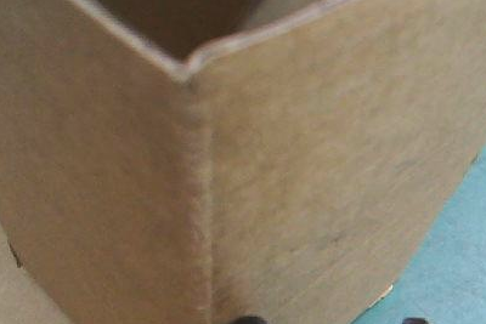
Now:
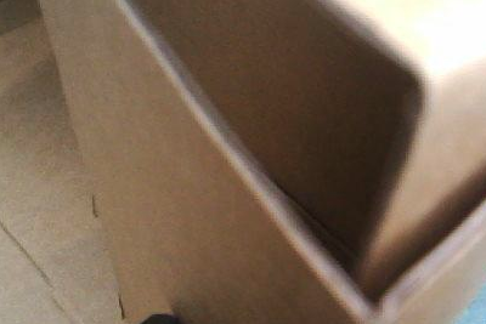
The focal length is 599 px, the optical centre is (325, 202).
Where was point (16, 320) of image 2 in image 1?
out of view
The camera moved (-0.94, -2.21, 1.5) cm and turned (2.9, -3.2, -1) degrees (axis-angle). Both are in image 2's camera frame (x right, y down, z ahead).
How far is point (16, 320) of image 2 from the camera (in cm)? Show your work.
In image 1: out of view, so can't triangulate
Depth by eye ≈ 23.4 cm
